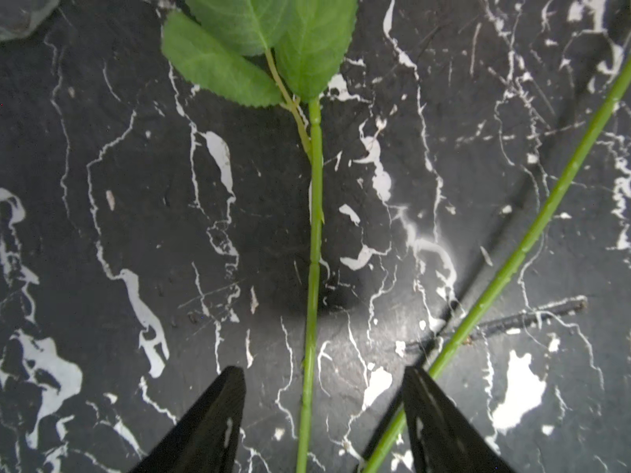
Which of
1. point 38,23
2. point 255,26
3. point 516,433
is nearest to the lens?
point 255,26

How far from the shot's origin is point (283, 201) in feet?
0.407

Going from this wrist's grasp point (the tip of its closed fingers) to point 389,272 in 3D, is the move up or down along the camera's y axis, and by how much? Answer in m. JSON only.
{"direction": "up", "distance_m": 0.032}

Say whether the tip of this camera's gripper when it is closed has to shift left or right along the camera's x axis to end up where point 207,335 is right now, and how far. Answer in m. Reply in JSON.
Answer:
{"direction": "left", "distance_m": 0.057}

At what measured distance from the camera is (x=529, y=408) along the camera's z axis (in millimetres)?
135

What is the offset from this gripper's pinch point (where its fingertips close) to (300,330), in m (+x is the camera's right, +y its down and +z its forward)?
(-0.011, -0.005, 0.035)

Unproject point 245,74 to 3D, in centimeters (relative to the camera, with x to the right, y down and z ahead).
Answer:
(-2.3, -5.1, 8.9)

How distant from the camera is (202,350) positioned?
134 mm

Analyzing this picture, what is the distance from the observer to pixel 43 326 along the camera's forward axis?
134mm

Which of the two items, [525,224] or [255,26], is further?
[525,224]

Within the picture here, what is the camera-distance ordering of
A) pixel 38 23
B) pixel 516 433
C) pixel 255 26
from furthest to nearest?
pixel 516 433 → pixel 38 23 → pixel 255 26

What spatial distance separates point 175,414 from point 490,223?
0.588 feet

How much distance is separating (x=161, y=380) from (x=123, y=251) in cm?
6.3

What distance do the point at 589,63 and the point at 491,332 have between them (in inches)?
4.91

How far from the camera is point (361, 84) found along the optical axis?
0.117 metres

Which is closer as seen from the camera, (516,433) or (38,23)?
(38,23)

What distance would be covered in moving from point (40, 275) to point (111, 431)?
0.080 m

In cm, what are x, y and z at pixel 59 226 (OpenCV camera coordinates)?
(-11.8, -0.5, 12.7)

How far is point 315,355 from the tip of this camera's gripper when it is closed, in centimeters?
3.8

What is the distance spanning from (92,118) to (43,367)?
0.379 feet

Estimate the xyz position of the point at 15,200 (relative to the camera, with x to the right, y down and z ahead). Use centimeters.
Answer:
(-13.7, -1.6, 12.6)

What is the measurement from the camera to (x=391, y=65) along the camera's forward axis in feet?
0.378

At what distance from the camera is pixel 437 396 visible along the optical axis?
0.080 metres

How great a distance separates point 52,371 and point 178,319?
67 mm

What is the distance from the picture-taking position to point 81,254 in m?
0.129

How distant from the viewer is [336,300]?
129 millimetres

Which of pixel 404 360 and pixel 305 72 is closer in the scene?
pixel 305 72
